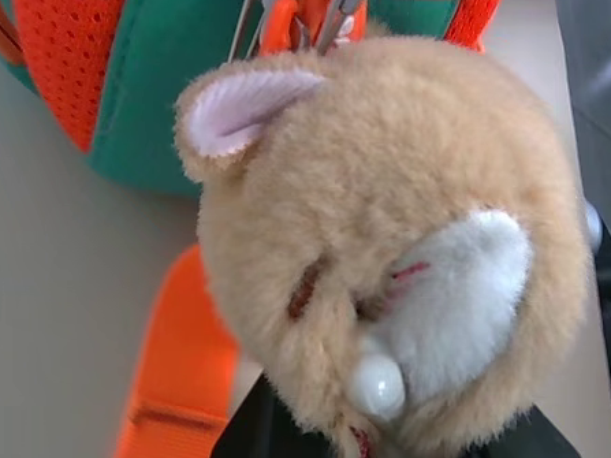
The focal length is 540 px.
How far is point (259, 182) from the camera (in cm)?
6.6
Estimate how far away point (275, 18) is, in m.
0.09
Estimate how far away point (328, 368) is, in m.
0.06
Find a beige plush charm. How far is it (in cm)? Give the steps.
Location: (391, 220)
Opposite edges: (241, 343), (587, 266)
Size in the image = √((587 − 241)² + (343 − 266)²) = 354 px
True size ≈ 4.2 cm
Depth = focal length × true size / size in the image = 540 × 4.2 / 354 = 6.4 cm
